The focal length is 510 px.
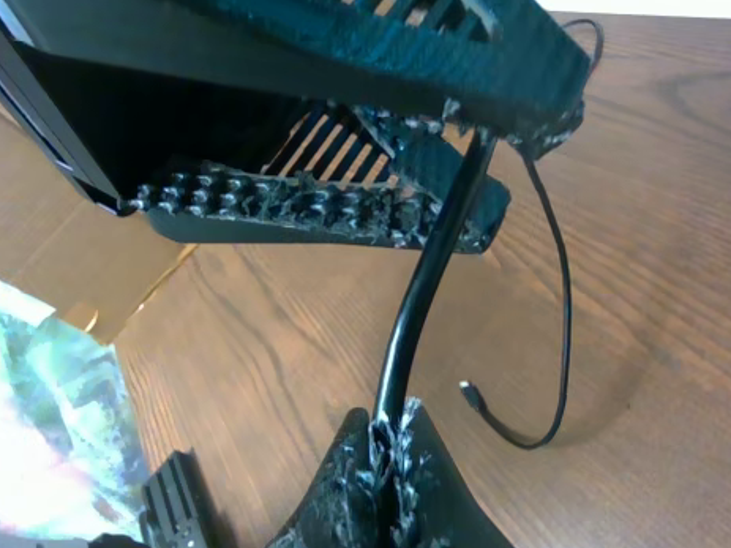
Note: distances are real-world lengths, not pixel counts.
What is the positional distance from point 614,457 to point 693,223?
8.04 inches

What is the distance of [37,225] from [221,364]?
35.5 cm

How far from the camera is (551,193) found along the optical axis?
0.515 m

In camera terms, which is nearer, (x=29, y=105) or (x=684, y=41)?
(x=29, y=105)

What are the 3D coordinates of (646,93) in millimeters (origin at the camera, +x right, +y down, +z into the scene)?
(288, -184, 516)

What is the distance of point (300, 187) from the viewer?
11.7 cm

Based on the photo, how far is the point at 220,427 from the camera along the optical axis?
1.981ft

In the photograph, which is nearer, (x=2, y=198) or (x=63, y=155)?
(x=63, y=155)

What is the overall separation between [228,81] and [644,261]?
1.429ft

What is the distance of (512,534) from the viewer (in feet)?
1.207

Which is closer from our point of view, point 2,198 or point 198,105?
point 198,105

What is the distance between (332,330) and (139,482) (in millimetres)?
722

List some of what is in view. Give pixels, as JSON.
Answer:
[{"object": "black cable", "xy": [416, 307]}]

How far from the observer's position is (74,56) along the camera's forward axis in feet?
0.212

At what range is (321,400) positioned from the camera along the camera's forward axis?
53.7 cm

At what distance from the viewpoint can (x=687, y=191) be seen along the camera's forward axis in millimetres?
433

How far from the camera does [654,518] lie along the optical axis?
0.325m

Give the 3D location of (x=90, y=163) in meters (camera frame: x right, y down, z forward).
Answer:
(-0.054, -0.022, 0.100)
